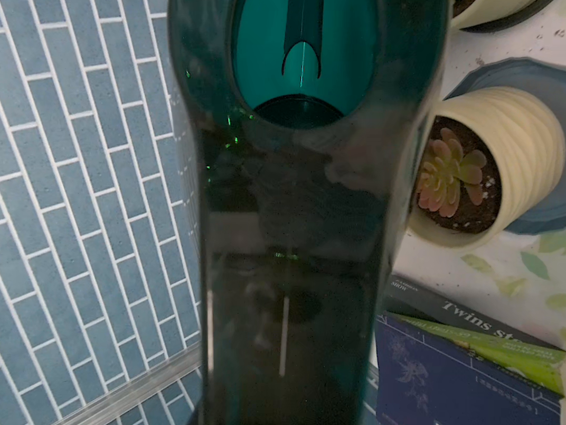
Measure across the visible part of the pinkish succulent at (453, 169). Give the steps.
True size ≈ 5.8 cm
Edges: (445, 216), (459, 140)
Apparent size = √((459 − 445)² + (216 − 140)²) = 77 px
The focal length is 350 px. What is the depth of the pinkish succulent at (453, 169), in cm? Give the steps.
Distance = focal length × true size ÷ apparent size = 350 × 5.8 ÷ 77 = 26.4 cm
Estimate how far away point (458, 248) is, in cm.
27.1
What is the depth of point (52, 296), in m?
0.573
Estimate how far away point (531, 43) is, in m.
0.275
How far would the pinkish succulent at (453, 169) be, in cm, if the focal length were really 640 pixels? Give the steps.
Distance = focal length × true size ÷ apparent size = 640 × 5.8 ÷ 77 = 48.2 cm
